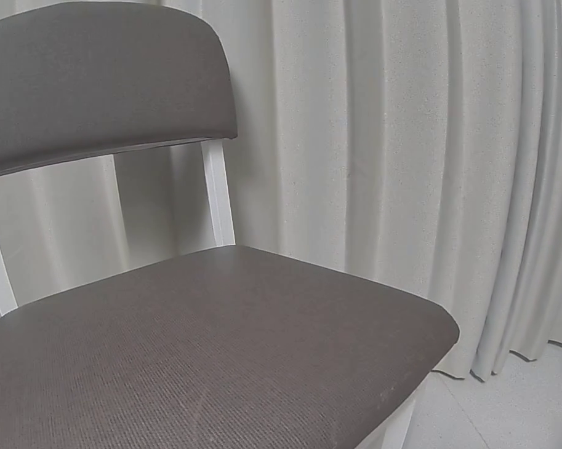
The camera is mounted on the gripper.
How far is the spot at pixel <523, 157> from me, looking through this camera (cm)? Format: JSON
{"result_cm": 58.4}

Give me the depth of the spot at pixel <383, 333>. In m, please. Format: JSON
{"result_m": 0.231}

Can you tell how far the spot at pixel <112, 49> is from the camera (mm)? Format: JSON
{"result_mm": 363}

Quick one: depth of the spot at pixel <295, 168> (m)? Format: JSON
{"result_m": 0.653}

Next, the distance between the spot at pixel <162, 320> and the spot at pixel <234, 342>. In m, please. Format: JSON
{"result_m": 0.080}

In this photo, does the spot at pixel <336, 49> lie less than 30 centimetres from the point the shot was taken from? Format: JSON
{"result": false}

